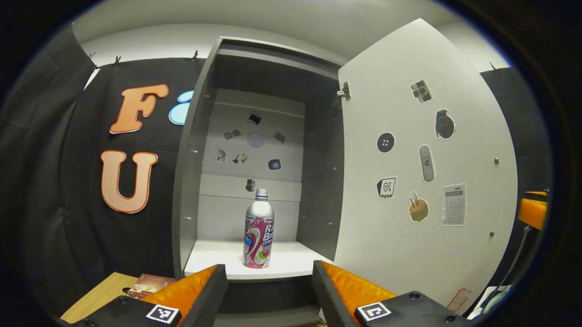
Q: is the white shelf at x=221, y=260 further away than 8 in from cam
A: Yes.
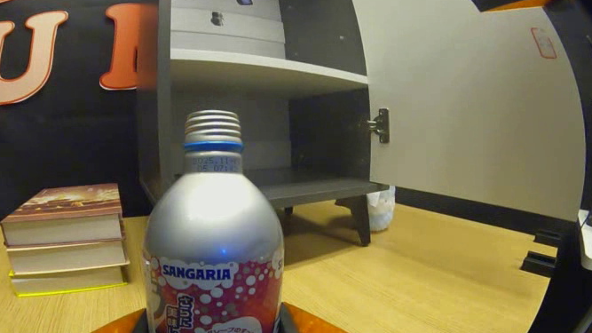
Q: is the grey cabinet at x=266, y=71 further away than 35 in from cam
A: No.
